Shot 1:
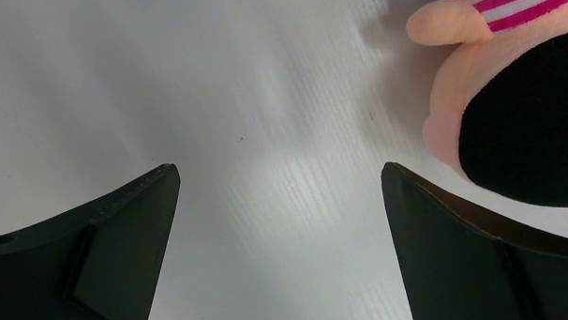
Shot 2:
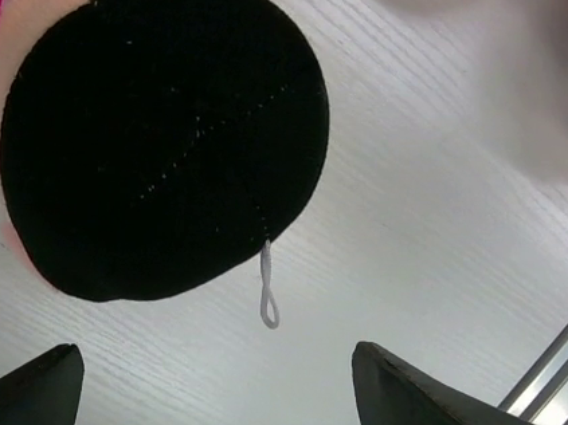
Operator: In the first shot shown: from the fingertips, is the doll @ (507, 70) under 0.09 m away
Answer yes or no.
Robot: No
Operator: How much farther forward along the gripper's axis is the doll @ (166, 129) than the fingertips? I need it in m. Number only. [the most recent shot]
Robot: 0.044
